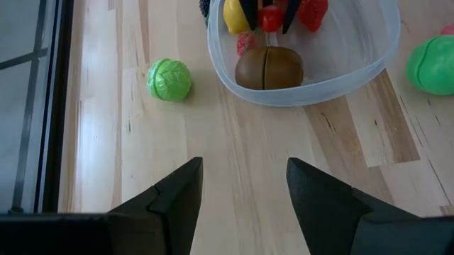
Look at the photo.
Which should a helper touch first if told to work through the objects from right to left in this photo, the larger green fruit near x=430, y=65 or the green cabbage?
The larger green fruit
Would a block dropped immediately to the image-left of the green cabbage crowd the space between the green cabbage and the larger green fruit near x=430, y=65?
No
